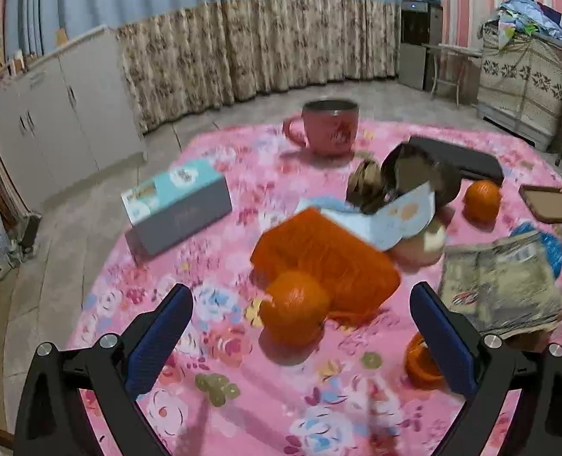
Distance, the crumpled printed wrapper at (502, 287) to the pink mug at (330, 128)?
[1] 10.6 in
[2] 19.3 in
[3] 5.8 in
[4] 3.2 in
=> 1
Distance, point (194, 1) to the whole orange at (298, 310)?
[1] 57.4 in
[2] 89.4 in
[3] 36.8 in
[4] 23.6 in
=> 2
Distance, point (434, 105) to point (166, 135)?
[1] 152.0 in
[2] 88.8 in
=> 2
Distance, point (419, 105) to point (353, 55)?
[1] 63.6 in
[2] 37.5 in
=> 2
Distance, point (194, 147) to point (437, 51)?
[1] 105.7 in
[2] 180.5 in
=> 1
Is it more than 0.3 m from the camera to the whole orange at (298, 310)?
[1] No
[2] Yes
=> 1
